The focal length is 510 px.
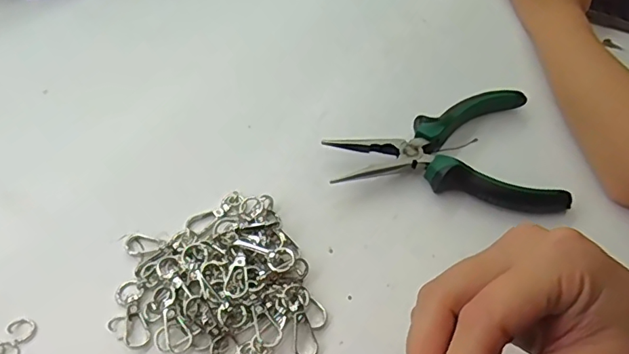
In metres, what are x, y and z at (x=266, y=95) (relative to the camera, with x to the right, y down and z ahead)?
(-0.035, -0.060, 0.377)

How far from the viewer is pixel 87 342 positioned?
0.27 meters

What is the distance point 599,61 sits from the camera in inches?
14.23

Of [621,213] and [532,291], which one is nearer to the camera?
[532,291]

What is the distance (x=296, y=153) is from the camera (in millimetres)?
350

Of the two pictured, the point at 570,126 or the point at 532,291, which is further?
the point at 570,126

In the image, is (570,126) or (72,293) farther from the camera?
(570,126)

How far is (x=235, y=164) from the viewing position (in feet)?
1.11

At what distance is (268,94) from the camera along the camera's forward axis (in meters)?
0.38

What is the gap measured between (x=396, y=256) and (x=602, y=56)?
0.694 feet

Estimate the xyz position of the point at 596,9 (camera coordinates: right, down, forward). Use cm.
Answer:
(24.1, -14.3, 43.5)

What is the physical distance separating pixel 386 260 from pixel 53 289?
0.19 m

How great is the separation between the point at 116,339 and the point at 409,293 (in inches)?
6.44

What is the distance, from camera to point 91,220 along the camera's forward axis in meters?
0.31

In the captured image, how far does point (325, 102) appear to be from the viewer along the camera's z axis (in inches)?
14.77

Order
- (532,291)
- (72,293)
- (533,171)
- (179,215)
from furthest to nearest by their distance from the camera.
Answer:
(533,171)
(179,215)
(72,293)
(532,291)

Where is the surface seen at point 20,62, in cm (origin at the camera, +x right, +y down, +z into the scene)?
(-22.1, -8.6, 38.3)

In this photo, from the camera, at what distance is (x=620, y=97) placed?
1.105ft

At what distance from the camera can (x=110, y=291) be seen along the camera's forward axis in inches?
11.31

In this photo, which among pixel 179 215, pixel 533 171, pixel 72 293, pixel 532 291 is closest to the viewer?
pixel 532 291

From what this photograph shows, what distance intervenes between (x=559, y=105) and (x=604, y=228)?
9.7 centimetres

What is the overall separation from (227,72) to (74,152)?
0.12 meters
